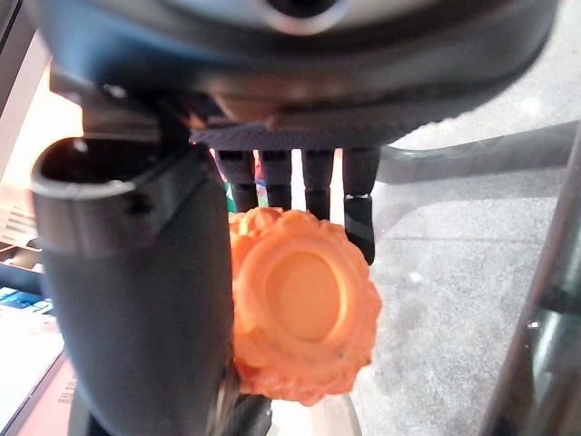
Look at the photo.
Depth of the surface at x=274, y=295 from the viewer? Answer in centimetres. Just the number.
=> 11.1
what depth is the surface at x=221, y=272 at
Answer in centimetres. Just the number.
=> 6.6
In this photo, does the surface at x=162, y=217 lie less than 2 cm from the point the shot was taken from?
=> no
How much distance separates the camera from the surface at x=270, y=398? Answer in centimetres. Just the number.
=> 10.0
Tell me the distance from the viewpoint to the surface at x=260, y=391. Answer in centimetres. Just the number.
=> 9.5
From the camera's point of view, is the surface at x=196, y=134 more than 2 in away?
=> yes
